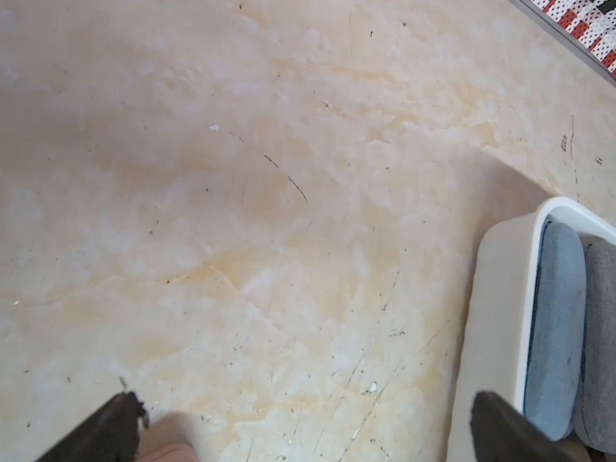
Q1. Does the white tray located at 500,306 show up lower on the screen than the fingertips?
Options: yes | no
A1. no

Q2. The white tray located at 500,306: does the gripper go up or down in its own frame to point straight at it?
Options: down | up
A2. down

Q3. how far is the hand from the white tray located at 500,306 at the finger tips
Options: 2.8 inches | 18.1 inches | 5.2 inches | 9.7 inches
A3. 9.7 inches

